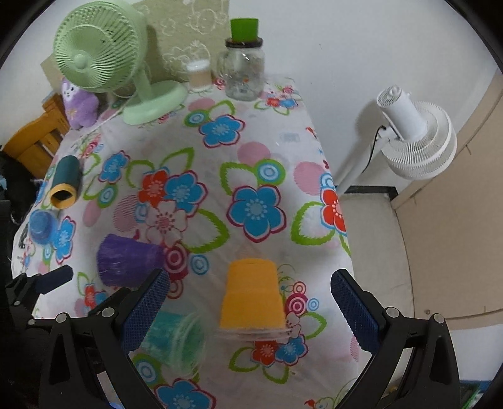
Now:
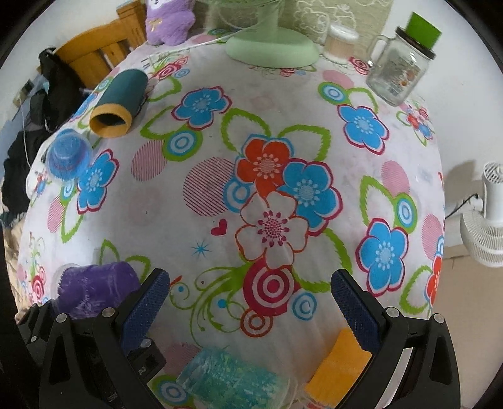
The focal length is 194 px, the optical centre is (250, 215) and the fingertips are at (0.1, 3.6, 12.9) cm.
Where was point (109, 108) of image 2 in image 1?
[59, 187]
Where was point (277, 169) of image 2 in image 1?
[160, 187]
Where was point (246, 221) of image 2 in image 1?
[149, 225]
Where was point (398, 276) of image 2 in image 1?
[278, 219]
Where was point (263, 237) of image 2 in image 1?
[160, 230]
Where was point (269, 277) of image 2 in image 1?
[170, 253]
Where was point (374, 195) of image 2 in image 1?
[233, 173]
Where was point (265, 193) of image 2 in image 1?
[156, 204]
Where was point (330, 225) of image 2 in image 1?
[201, 206]
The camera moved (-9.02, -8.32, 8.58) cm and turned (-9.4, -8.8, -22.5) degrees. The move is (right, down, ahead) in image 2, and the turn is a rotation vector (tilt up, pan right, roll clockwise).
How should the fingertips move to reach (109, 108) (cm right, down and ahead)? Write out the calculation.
In image 1: (59, 187)
Lens distortion: too large to triangulate
Estimated depth ~ 16.6 cm
Right of the camera ~ -17.5 cm
Down from the camera ~ -13.3 cm
Offset = (right, down, depth) - fingertips = (-17.5, -13.3, 16.6) - (0.1, 3.6, 12.9) = (-17.6, -16.9, 3.7) cm
Between the fingers? no
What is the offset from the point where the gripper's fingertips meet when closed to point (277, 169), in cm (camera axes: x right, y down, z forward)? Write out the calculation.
In image 1: (160, 187)
Lens distortion: too large to triangulate
Estimated depth ~ 19.6 cm
Right of the camera = (x - centre x) * depth / focal length = (277 - 250) * 19.6 / 194 = 2.7 cm
Down from the camera = (y - centre y) * depth / focal length = (169 - 215) * 19.6 / 194 = -4.6 cm
Offset = (right, down, depth) - fingertips = (2.7, -4.6, 19.6) - (0.1, 3.6, 12.9) = (2.6, -8.2, 6.7) cm
Between the fingers? no
